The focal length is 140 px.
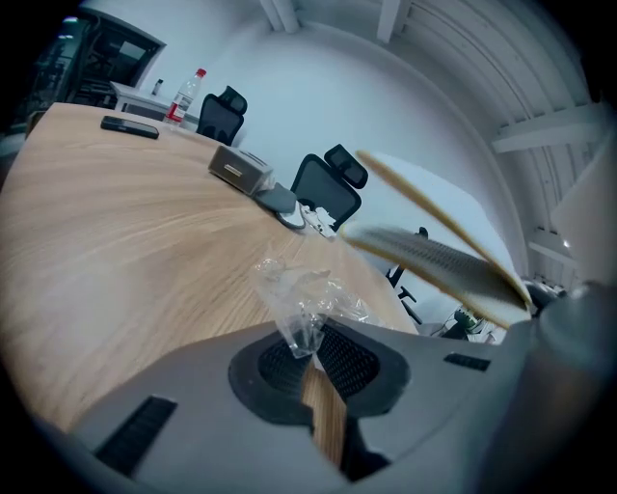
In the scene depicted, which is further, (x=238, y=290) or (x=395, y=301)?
(x=395, y=301)

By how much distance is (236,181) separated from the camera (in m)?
0.293

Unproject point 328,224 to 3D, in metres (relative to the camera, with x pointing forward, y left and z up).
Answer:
(0.534, -0.067, 0.075)

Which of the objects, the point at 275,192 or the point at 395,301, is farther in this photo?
the point at 395,301

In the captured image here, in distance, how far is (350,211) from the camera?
1073mm

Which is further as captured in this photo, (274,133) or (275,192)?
(274,133)

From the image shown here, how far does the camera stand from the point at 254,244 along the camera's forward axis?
0.667 ft

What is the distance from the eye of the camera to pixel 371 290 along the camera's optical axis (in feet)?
1.325

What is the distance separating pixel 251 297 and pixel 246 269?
3.7 centimetres

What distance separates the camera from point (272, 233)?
26.7cm

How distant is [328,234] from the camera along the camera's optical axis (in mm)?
533

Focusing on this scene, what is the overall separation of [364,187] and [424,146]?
798 mm

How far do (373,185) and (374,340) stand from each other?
4.961 ft

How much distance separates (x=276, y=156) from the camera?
1.374 m

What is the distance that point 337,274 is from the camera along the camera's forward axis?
326 mm

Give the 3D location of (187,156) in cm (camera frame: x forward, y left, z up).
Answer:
(25.2, 28.9, 20.8)

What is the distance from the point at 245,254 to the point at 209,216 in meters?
0.076
